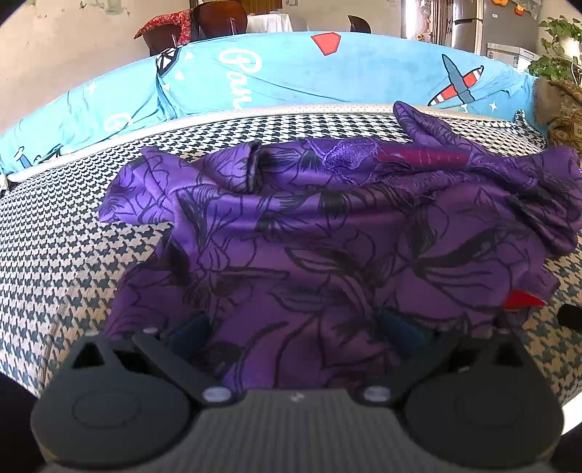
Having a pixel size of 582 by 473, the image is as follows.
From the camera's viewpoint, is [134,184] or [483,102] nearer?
[134,184]

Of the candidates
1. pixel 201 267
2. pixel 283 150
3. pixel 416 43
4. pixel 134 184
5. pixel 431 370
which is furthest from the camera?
pixel 416 43

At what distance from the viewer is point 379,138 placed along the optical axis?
0.365m

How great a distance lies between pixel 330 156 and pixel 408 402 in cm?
24.4

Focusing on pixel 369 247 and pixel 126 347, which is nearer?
pixel 126 347

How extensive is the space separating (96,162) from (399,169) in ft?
1.708

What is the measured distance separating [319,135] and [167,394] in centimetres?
38.3

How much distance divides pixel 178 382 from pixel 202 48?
58.2cm

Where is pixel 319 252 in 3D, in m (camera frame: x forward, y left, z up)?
(0.191, -0.016, -0.001)

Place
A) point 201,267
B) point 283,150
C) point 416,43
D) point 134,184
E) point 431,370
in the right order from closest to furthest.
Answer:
1. point 431,370
2. point 201,267
3. point 134,184
4. point 283,150
5. point 416,43

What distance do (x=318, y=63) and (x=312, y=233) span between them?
0.419 m

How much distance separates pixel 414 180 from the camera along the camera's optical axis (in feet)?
0.712

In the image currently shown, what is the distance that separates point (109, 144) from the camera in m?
0.450

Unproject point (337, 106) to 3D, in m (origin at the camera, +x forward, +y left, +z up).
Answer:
(0.458, -0.076, 0.274)

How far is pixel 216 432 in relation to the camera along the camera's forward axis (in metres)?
0.046

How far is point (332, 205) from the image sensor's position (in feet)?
0.696

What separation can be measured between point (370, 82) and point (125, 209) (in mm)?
491

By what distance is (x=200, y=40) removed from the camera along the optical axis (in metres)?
1.145

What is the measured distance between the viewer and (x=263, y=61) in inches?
16.85

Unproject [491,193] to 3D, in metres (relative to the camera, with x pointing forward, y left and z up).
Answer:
(0.190, -0.171, 0.050)

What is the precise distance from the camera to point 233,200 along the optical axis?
8.09 inches

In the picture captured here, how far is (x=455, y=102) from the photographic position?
46.6 cm
